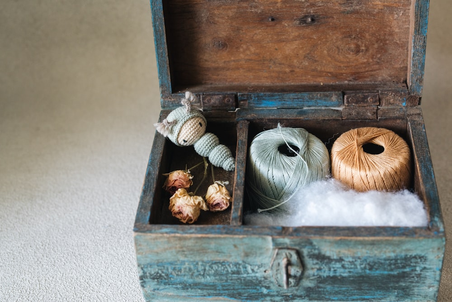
the sage green yarn ball at (282, 166) physical width - 8.9 centimeters
the tan yarn ball at (369, 163) physical width - 7.9 centimeters
camera-to-tan yarn ball at (369, 163) distance - 84.3 centimeters
length (the white fiberfill stuffing at (345, 208)) - 16.6 centimeters
the sage green yarn ball at (282, 166) depth (from camera) - 85.4 centimeters
spatial distance the white fiberfill stuffing at (345, 208) to the sage green yarn ball at (282, 166) - 8.6 centimeters
